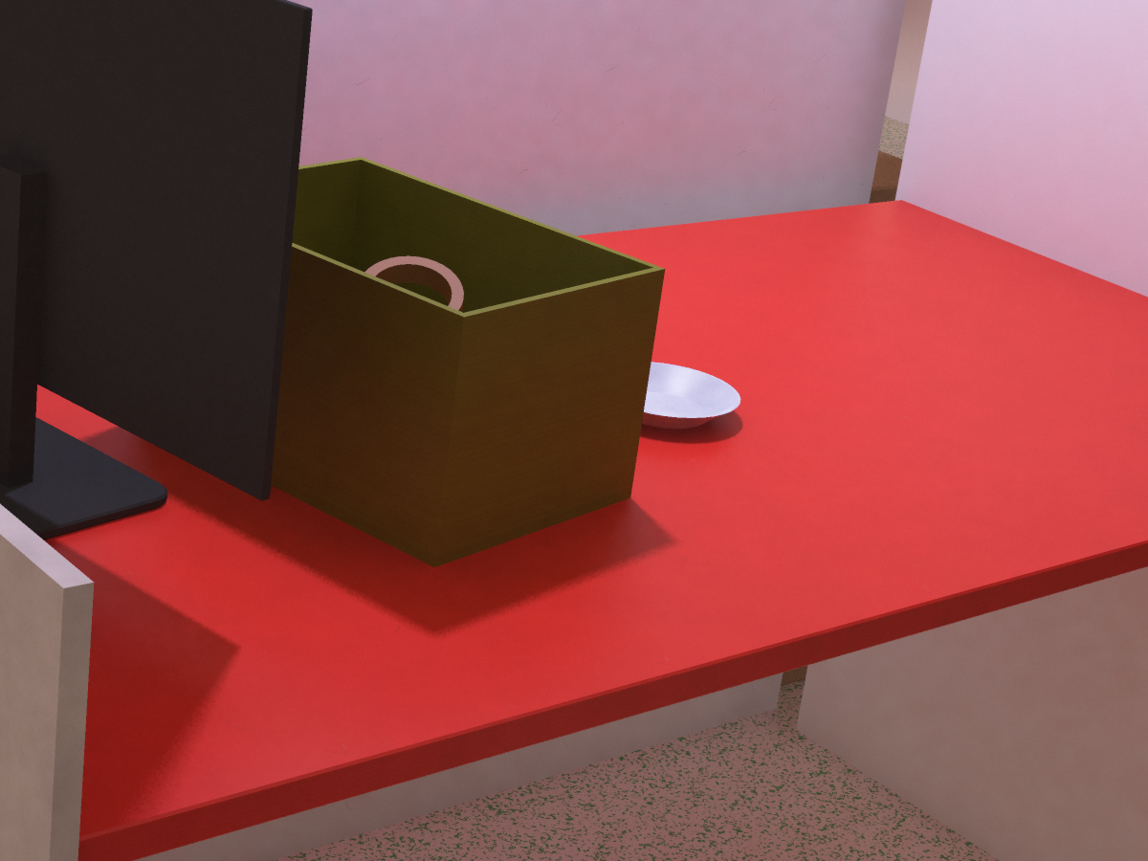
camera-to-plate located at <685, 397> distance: 2.31 m.
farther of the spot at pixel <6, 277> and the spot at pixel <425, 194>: The spot at pixel <425, 194>.
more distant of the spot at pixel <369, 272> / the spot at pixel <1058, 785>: The spot at pixel <1058, 785>.
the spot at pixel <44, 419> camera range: 2.06 m.
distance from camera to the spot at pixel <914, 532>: 2.07 m.
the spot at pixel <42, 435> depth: 1.99 m.
